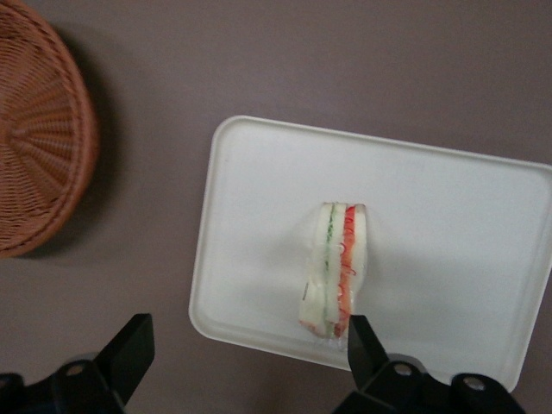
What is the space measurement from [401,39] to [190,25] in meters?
0.232

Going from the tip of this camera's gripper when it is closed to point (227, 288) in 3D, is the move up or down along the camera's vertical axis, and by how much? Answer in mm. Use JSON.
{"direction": "down", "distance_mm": 41}

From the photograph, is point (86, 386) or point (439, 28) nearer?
point (86, 386)

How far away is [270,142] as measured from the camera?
378 mm

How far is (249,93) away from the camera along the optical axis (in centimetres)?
37.6

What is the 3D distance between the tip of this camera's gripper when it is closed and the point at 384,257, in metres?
0.249

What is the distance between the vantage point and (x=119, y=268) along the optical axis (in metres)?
0.421

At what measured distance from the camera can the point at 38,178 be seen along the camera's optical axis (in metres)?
0.404

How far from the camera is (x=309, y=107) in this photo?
36.9 cm

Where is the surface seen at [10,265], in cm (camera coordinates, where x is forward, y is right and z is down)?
(44.0, -35.4, 7.1)

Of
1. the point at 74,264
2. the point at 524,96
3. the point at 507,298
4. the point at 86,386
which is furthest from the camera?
the point at 74,264

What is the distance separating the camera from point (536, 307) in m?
0.356

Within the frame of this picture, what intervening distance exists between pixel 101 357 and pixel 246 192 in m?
0.285

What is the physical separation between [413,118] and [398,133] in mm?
22

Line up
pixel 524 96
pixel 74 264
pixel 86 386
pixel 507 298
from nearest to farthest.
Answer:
pixel 86 386
pixel 524 96
pixel 507 298
pixel 74 264

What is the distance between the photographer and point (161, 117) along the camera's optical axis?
0.391 meters

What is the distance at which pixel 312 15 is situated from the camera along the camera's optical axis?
0.358m

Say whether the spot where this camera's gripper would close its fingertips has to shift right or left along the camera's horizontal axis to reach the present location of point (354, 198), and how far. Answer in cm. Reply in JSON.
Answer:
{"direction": "right", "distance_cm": 9.7}

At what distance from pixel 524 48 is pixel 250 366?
1.513ft

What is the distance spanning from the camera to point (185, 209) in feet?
1.315

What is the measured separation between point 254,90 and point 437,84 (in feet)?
0.641

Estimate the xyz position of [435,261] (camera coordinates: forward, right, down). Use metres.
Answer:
(0.368, 0.174, 0.056)

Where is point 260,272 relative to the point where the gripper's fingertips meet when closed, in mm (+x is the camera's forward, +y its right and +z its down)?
(234, -9, 20)

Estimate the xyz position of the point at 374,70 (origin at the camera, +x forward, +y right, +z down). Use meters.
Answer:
(0.356, 0.103, -0.151)

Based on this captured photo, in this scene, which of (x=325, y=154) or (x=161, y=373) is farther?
(x=161, y=373)

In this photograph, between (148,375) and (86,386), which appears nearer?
(86,386)

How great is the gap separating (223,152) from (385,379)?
12.74 inches
